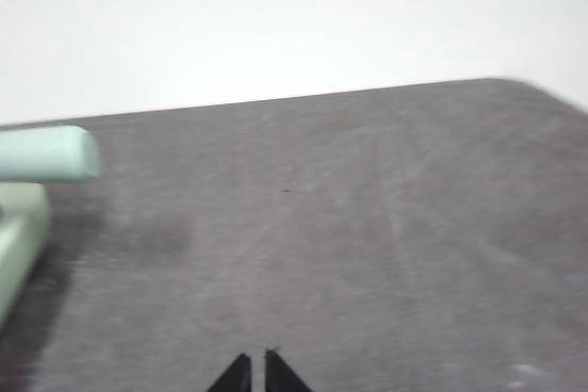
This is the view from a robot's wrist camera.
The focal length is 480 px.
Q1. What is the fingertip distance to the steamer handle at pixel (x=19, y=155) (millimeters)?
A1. 204

